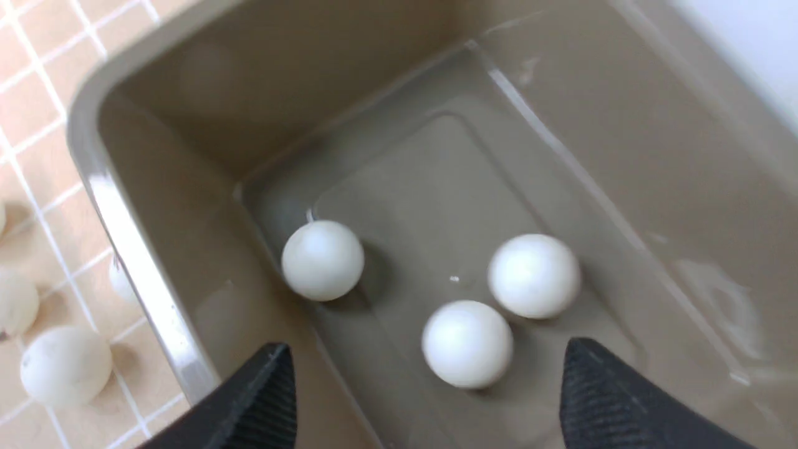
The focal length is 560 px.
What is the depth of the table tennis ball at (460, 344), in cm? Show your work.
Actual size ≈ 4.2 cm
Edge pixels: (422, 344), (512, 344)
Size in pixels = 512 - 422 = 90 px
Distance from the camera = focal length * actual size / size in pixels = 560 * 4.2 / 90 = 26.1 cm
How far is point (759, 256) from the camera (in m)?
0.231
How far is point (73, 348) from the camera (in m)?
0.270
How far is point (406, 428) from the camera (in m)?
0.276
